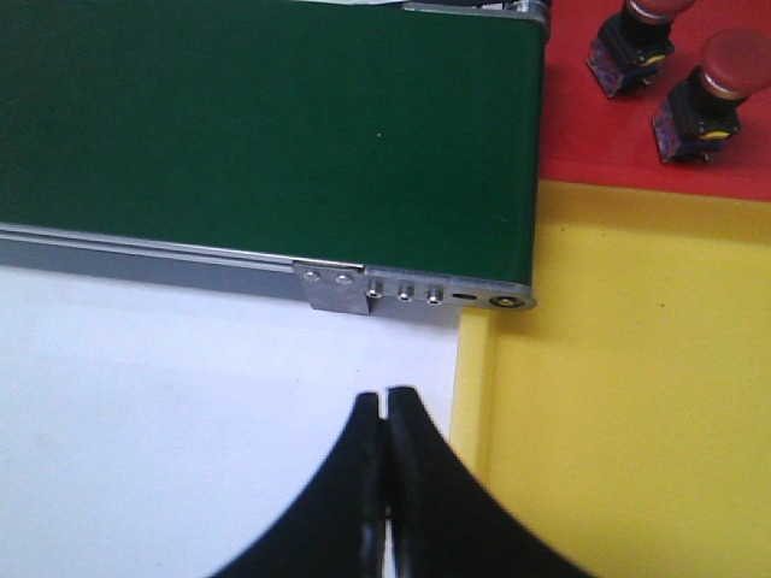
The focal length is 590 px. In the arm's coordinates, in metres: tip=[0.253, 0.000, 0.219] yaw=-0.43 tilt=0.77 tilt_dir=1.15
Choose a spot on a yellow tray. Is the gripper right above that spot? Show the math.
Yellow tray: at (639, 396)
Going straight down, the gripper lands at: (401, 499)
Offset right in the picture ≈ 0.126 m
Offset up in the picture ≈ 0.048 m
Picture right, in the arm's axes = (cos(yaw), sin(yaw)) = (cos(-0.43), sin(-0.43)) = (0.909, -0.417)
Picture up, in the arm's axes = (-sin(yaw), cos(yaw)) = (0.417, 0.909)
Move = offset right × picture right + offset up × picture up = 0.126 × (0.909, -0.417) + 0.048 × (0.417, 0.909) = (0.135, -0.009) m
Target = tip + move = (0.253, 0.000) + (0.135, -0.009) = (0.388, -0.009) m
Distance to move = √(0.135² + (-0.009)²) = 0.135 m
Lined up (within 0.02 m)? 0.135 ≥ 0.02, so no
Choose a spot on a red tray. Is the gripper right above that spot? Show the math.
Red tray: at (577, 134)
Going straight down, the gripper lands at: (401, 499)
Offset right in the picture ≈ 0.116 m
Offset up in the picture ≈ 0.210 m
Picture right, in the arm's axes = (cos(yaw), sin(yaw)) = (cos(-0.43), sin(-0.43)) = (0.909, -0.417)
Picture up, in the arm's axes = (-sin(yaw), cos(yaw)) = (0.417, 0.909)
Move = offset right × picture right + offset up × picture up = 0.116 × (0.909, -0.417) + 0.210 × (0.417, 0.909) = (0.193, 0.143) m
Target = tip + move = (0.253, 0.000) + (0.193, 0.143) = (0.446, 0.143) m
Distance to move = √(0.193² + 0.143²) = 0.240 m
Lined up (within 0.02 m)? 0.240 ≥ 0.02, so no
